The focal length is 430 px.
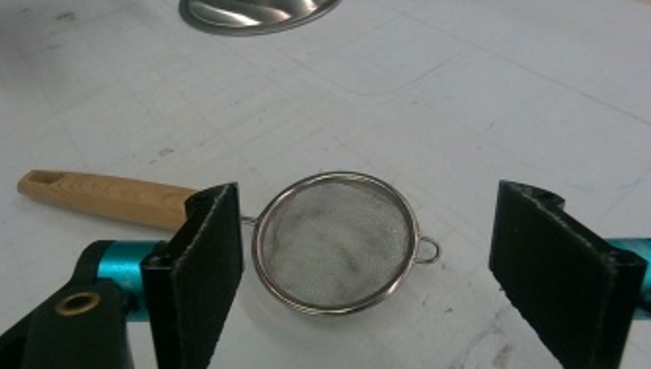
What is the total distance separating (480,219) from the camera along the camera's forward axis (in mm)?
195

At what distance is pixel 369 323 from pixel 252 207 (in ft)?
0.269

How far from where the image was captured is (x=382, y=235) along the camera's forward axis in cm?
18.3

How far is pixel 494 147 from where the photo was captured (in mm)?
226

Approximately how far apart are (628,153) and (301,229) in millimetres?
171

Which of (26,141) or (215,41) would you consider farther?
(215,41)

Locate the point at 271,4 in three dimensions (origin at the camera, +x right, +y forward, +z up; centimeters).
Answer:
(-4.4, 35.0, 14.7)

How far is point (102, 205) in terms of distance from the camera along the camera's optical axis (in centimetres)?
20.2

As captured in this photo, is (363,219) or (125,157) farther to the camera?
(125,157)

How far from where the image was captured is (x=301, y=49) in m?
0.309

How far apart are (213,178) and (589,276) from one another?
18.7 centimetres

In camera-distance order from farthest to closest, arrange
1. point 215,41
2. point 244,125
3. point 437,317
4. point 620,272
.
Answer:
point 215,41 → point 244,125 → point 437,317 → point 620,272

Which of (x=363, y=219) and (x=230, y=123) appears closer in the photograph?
(x=363, y=219)

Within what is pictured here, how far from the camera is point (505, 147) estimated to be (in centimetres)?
22.5

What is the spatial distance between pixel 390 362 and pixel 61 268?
154 millimetres

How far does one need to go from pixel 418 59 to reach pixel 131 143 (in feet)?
0.629

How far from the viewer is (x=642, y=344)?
14.9 centimetres

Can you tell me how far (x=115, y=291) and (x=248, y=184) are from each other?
156 millimetres

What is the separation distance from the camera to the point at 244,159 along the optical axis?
234mm

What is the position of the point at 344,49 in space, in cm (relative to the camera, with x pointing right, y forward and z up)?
(1.3, 30.4, 9.6)

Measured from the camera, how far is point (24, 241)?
20.7 centimetres

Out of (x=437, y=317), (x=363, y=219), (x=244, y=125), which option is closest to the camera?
(x=437, y=317)

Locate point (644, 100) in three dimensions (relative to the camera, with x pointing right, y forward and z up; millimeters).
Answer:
(182, 242, 48)
